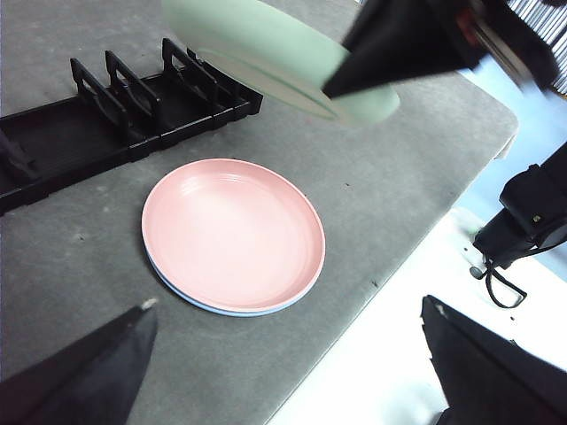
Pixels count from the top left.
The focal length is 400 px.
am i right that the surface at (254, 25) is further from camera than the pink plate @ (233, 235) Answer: No.
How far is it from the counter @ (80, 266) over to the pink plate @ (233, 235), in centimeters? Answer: 15.8 cm.
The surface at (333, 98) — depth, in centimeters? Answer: 23.7 cm.
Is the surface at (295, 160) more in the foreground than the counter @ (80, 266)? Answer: No.
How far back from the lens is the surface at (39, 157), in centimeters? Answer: 45.6 cm.
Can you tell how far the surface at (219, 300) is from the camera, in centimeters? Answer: 40.5 cm.
